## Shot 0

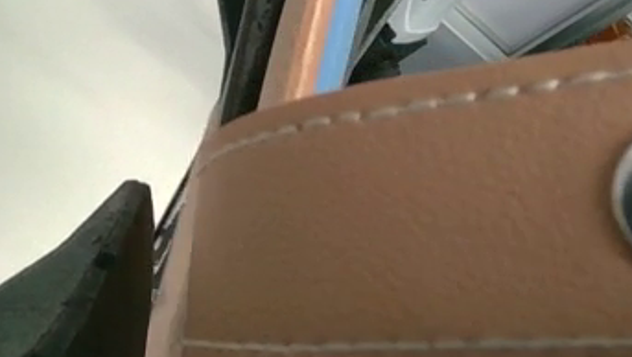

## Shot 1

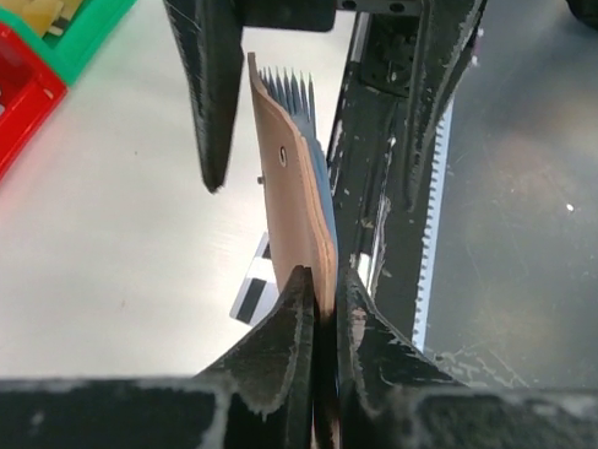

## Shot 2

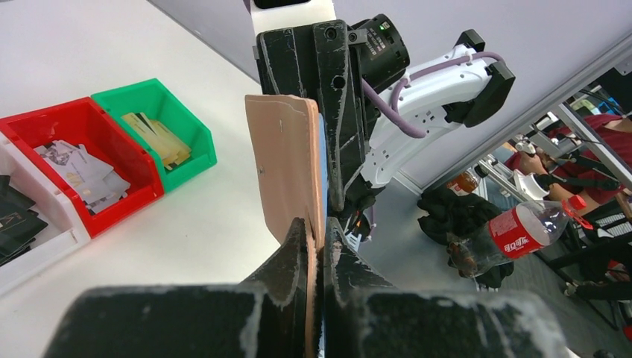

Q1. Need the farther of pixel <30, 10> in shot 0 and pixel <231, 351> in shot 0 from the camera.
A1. pixel <30, 10> in shot 0

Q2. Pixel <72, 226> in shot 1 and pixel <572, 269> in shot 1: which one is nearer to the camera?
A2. pixel <72, 226> in shot 1

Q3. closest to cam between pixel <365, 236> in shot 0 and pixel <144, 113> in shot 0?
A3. pixel <365, 236> in shot 0

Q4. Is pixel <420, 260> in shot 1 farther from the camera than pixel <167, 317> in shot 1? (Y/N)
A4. Y

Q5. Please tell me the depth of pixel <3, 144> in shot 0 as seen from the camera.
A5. 52.7 cm

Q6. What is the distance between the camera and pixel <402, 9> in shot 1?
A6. 21.5 cm

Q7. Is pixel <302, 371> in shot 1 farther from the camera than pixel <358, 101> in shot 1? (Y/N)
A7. N

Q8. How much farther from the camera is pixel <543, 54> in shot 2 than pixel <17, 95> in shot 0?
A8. 15.2 cm

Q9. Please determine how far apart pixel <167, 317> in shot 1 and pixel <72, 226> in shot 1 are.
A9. 10.8 cm

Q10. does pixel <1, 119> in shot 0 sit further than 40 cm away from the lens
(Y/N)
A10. Y

